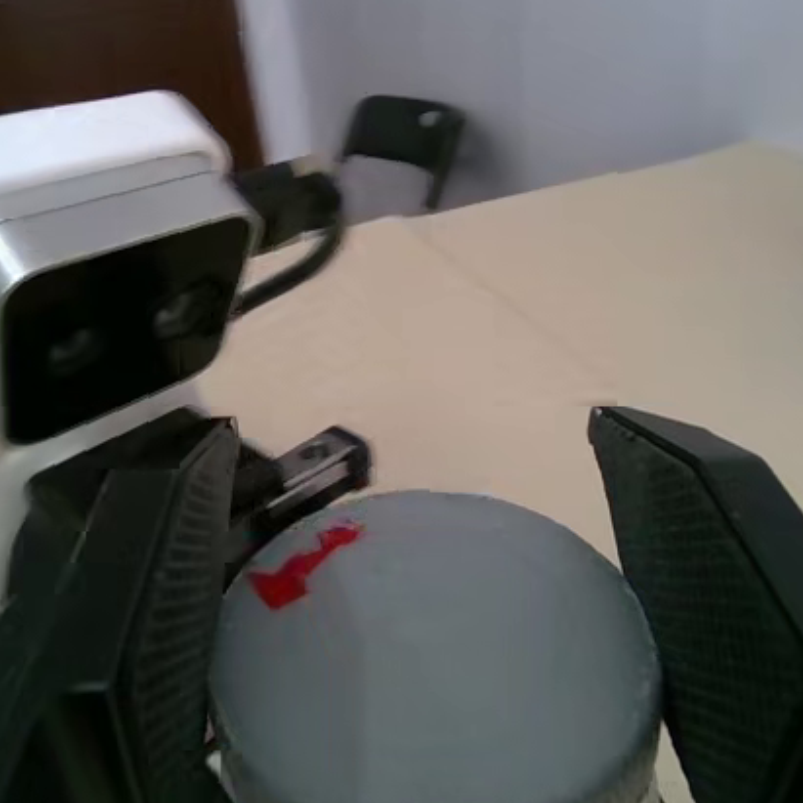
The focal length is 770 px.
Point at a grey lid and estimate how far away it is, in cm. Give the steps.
Pixel: (428, 659)
Edge pixels: (211, 667), (659, 667)
Span in pixels = 659 - 211 = 448 px
Real span ≈ 4.7 cm
Distance = focal length * real span / span in pixels = 770 * 4.7 / 448 = 8.1 cm
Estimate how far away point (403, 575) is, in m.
0.09
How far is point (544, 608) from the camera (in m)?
0.08
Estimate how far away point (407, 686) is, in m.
0.08
